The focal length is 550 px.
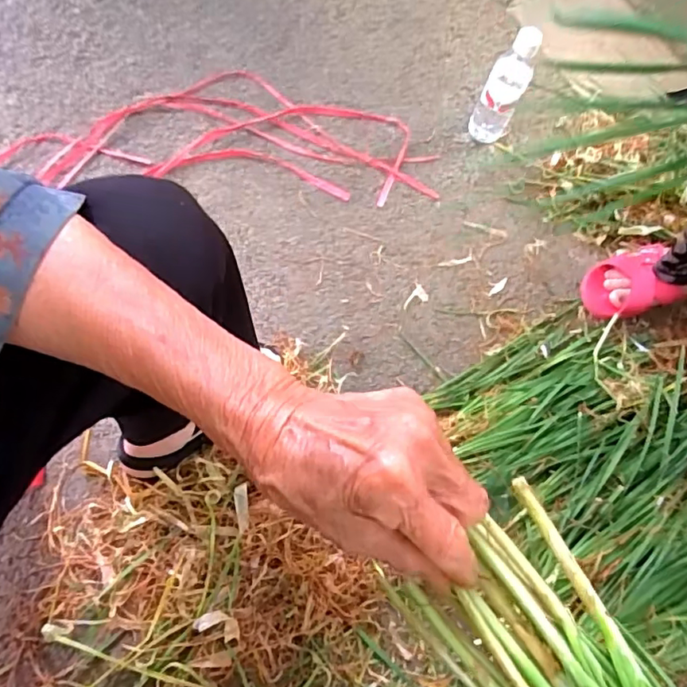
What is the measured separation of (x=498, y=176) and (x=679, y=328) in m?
0.359

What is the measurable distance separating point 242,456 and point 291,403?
0.105 feet

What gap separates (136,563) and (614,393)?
2.088 feet

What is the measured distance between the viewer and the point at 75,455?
2.195ft

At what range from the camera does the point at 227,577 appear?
1.985 ft

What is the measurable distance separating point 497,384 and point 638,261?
0.922 feet

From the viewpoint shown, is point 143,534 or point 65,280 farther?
point 143,534

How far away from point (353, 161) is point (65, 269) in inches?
27.61

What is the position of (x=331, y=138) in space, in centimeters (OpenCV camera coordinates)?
(-1.9, -32.3, 89.9)

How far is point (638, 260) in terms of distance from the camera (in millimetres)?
802

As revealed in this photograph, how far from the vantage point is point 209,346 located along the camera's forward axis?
25.6 cm

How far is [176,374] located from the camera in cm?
24.1

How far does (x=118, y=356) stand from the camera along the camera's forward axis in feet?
0.816

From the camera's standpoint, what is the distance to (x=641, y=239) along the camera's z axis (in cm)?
84.4

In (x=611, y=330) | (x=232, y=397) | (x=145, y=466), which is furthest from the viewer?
(x=611, y=330)

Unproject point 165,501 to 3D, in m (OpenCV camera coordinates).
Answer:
(-0.211, 0.187, 0.630)

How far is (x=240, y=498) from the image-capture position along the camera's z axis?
2.090 feet

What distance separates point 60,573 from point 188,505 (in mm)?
163

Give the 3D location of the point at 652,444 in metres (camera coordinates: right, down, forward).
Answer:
(0.396, 0.131, 0.693)

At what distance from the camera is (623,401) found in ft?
2.316

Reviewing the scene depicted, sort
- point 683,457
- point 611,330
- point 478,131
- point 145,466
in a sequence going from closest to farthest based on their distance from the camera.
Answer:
point 145,466 < point 683,457 < point 611,330 < point 478,131

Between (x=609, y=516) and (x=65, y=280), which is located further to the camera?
(x=609, y=516)

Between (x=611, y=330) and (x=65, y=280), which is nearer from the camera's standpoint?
(x=65, y=280)
